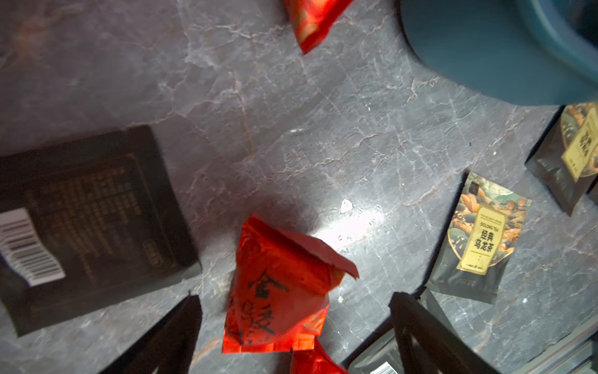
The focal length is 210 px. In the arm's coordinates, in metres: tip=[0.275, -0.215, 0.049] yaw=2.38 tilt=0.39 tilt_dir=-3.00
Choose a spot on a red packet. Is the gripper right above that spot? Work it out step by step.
Red packet: at (289, 268)
Going straight down, the gripper lands at: (296, 304)
Offset right in the picture ≈ -0.005 m
Offset up in the picture ≈ 0.021 m
Picture right, in the arm's axes = (cos(yaw), sin(yaw)) = (cos(2.38), sin(2.38)) = (-0.724, 0.690)
Picture up, in the arm's axes = (-sin(yaw), cos(yaw)) = (-0.690, -0.724)
Move = offset right × picture right + offset up × picture up = -0.005 × (-0.724, 0.690) + 0.021 × (-0.690, -0.724) = (-0.011, -0.019) m
Target = tip + move = (0.275, -0.215) + (-0.011, -0.019) = (0.264, -0.234) m
Distance to move = √((-0.011)² + (-0.019)²) = 0.022 m
Lined up (within 0.02 m)? 0.022 ≥ 0.02, so no
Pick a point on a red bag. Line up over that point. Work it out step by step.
Red bag: at (308, 361)
Going straight down, the gripper lands at: (296, 304)
Offset right in the picture ≈ 0.011 m
Offset up in the picture ≈ -0.054 m
Picture right, in the arm's axes = (cos(yaw), sin(yaw)) = (cos(2.38), sin(2.38)) = (-0.724, 0.690)
Picture up, in the arm's axes = (-sin(yaw), cos(yaw)) = (-0.690, -0.724)
Move = offset right × picture right + offset up × picture up = 0.011 × (-0.724, 0.690) + (-0.054) × (-0.690, -0.724) = (0.029, 0.047) m
Target = tip + move = (0.275, -0.215) + (0.029, 0.047) = (0.304, -0.168) m
Distance to move = √(0.029² + 0.047²) = 0.055 m
Lined up already (within 0.02 m)? 0.055 ≥ 0.02, so no
